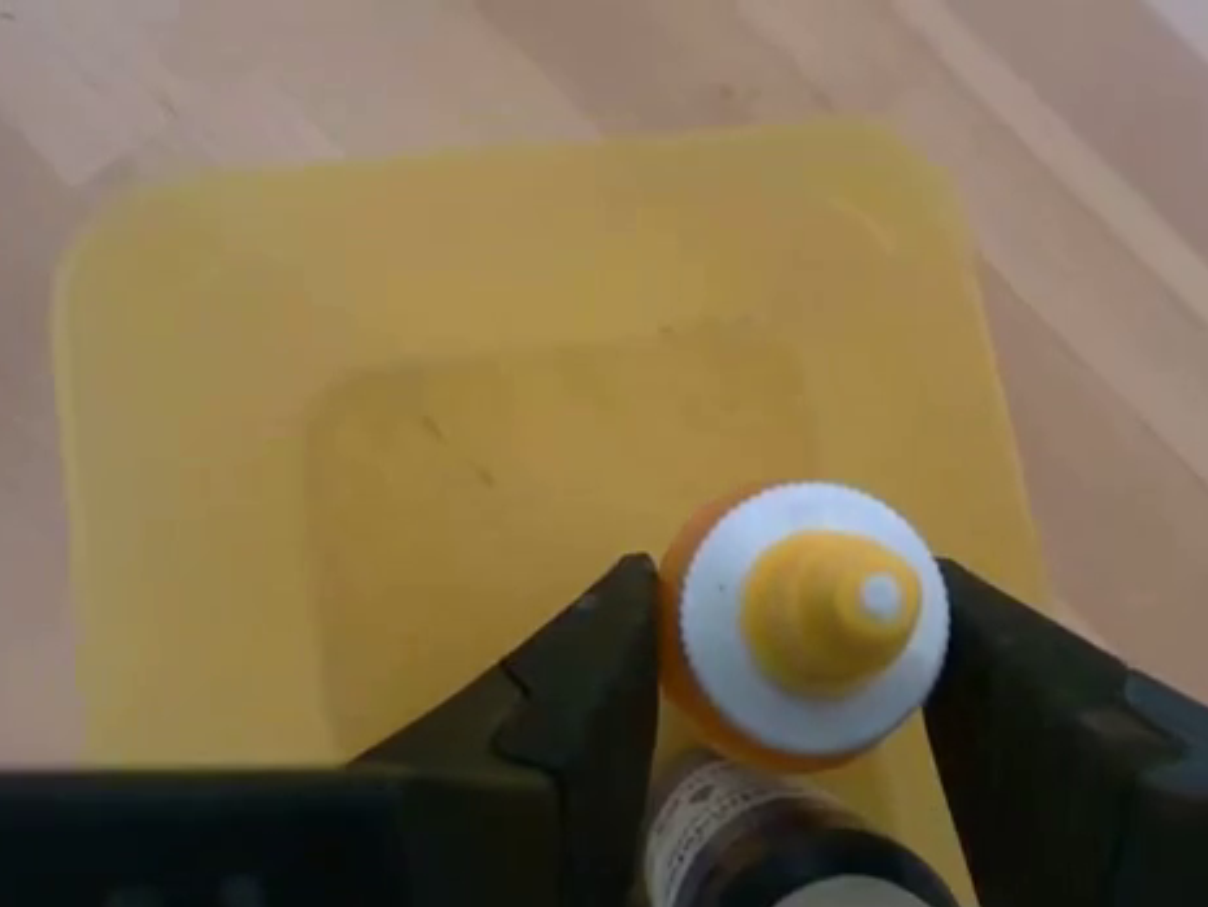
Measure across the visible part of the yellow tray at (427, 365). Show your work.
Actual span ~ 19.2 cm
Opposite edges: (69, 487), (1000, 402)
Span in the image = sqrt((1000 - 69)**2 + (487 - 402)**2) = 935 px
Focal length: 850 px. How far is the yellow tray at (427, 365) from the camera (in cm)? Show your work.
Distance = focal length * actual span / span in the image = 850 * 19.2 / 935 = 17.5 cm
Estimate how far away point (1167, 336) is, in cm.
20.2
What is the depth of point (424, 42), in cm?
18.6
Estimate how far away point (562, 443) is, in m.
0.175
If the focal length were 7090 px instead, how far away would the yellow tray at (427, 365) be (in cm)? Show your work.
Distance = focal length * actual span / span in the image = 7090 * 19.2 / 935 = 145.6 cm
